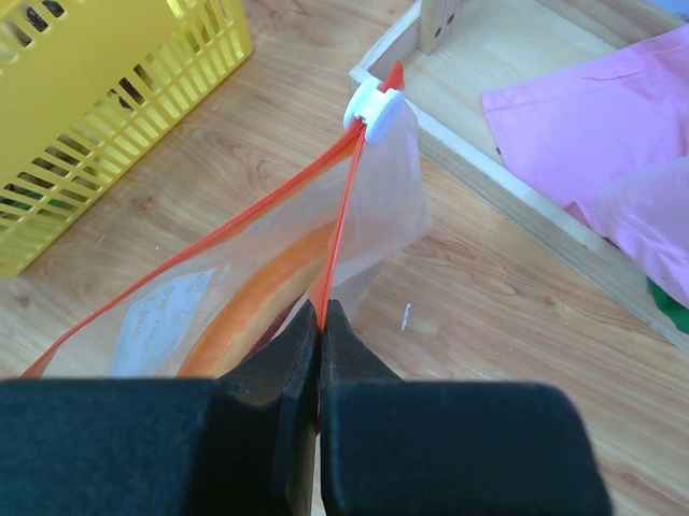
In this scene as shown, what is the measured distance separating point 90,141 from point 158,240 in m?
0.12

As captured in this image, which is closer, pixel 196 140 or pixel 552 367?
pixel 552 367

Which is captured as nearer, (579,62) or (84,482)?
(84,482)

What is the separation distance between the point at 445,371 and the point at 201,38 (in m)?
0.40

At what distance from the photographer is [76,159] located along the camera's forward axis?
15.91 inches

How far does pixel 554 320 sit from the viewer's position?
392 millimetres

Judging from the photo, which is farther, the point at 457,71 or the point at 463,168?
the point at 457,71

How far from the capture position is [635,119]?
414mm

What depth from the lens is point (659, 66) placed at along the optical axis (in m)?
0.41

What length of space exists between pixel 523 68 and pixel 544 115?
6.1 centimetres

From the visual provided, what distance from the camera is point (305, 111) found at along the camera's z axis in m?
0.47

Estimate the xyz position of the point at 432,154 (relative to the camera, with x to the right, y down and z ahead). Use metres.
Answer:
(0.092, -0.103, 0.426)

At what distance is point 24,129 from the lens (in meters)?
0.34

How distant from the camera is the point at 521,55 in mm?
450

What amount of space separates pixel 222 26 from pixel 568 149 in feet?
1.22

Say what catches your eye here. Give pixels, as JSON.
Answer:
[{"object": "gaping zip-top bag", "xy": [269, 258]}]

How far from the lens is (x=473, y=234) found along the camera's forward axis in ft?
1.38

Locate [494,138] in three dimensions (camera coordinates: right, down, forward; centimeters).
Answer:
(15.9, -12.1, 43.2)
